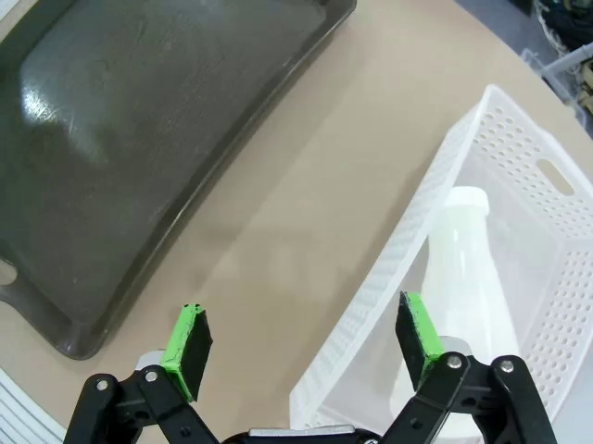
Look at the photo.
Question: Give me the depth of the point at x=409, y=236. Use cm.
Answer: 20.8 cm

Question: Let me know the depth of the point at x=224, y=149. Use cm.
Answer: 24.4 cm

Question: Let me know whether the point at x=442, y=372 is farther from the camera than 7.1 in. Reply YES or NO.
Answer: NO

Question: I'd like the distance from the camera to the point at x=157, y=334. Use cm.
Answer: 23.2 cm

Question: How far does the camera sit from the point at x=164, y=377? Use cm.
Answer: 8.9 cm

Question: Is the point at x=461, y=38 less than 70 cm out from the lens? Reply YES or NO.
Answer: YES

